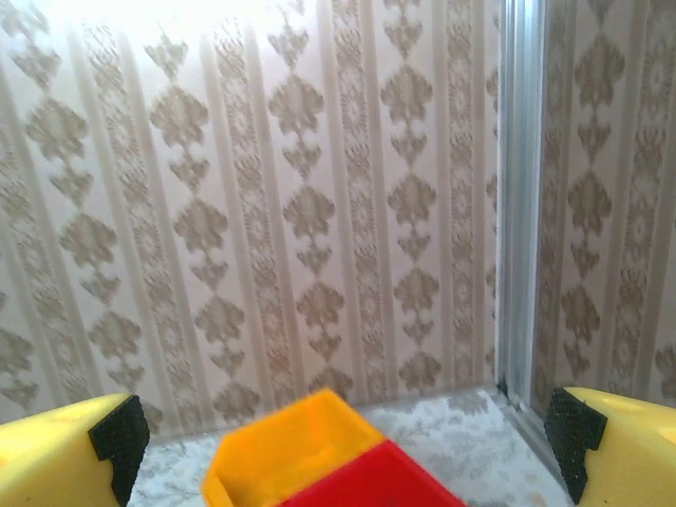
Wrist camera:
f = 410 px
1. Tell me the distance from the viewpoint to point (1, 330). [millimeters]
534 mm
2. Tell me the distance from the viewpoint to the red bin seen at (386, 481). [millimeters]
413 mm
3. Tell me the distance from the viewpoint to the yellow-orange bin seen at (286, 449). [millimeters]
499 mm
4. Tell me the distance from the viewpoint to point (225, 182). [millimeters]
523 mm
5. Tell me the distance from the viewpoint to point (12, 158). [millimeters]
481 mm
6. Tell me the distance from the viewpoint to point (346, 475). [millimeters]
404 mm
7. Work out how far point (279, 413) is from the camera's viewpoint. [millimeters]
494 mm
8. How far is point (225, 182) to the red bin seen at (386, 481)? [millimeters]
389 mm
